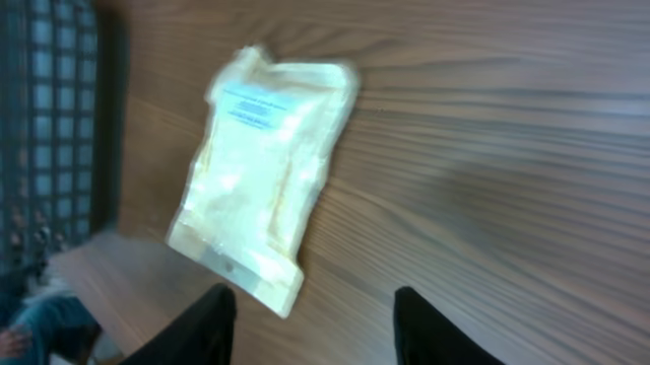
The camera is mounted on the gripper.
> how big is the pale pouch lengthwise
0.220 m
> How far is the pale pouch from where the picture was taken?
0.262 m
